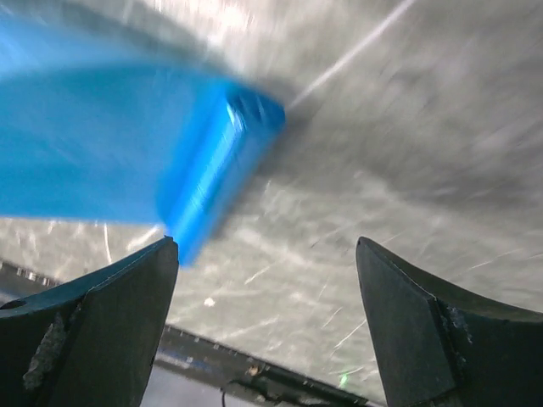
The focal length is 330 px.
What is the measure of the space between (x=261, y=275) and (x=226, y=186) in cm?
10.0

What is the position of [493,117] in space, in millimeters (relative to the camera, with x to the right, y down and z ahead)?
(88, -35, 135)

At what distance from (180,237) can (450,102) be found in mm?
148

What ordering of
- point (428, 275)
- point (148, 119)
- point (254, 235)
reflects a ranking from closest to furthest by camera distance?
1. point (428, 275)
2. point (148, 119)
3. point (254, 235)

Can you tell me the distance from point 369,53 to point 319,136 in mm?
42

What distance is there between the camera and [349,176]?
0.17 meters

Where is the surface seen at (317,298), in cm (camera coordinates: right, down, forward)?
(3.0, 7.2, 24.7)

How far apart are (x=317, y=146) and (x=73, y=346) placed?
0.405 feet

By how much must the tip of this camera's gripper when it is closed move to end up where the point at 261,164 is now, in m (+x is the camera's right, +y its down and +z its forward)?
(-0.003, -0.038, 0.025)

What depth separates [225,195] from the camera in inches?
6.68

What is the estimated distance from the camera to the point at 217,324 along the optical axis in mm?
309

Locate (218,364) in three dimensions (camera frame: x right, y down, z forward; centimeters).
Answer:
(-6.6, 18.1, 36.9)

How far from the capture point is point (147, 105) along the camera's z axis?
6.05 inches

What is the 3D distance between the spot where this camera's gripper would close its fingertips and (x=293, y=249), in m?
0.07

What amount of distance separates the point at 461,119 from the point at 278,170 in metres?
0.09

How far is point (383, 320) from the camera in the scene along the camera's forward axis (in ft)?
0.36

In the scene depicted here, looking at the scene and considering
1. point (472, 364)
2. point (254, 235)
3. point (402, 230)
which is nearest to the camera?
point (472, 364)

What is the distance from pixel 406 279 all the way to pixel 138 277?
83 mm

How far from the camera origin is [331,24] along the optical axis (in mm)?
124

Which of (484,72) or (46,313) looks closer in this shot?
(46,313)

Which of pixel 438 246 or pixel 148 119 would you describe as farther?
pixel 438 246

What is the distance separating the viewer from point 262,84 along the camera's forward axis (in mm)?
146

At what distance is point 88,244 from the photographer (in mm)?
262

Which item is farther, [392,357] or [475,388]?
[392,357]

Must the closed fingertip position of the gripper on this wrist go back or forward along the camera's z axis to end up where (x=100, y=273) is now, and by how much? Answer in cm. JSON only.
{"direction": "back", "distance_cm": 4.9}

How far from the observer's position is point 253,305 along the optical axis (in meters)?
0.27

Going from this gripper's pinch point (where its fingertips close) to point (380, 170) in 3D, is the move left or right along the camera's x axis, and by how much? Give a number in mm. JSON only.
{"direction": "right", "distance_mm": 55}
